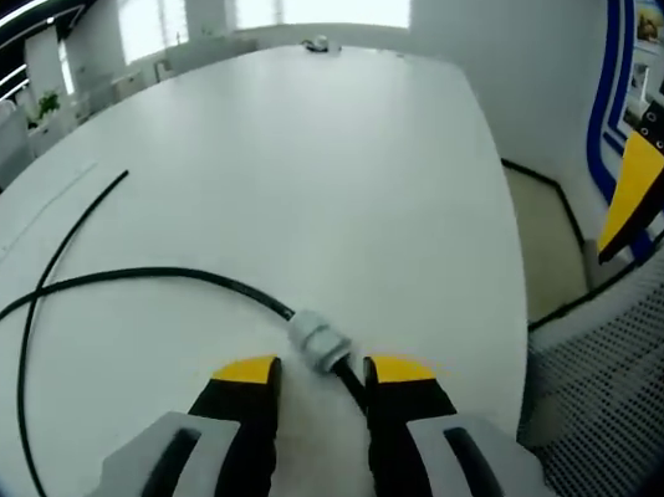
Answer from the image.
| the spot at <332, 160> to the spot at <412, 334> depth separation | 12 centimeters. |
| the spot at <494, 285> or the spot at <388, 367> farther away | The spot at <494, 285>. |
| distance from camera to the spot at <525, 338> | 13 centimeters. |
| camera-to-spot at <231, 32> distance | 165 centimeters. |
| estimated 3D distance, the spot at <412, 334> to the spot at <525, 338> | 8 centimeters. |
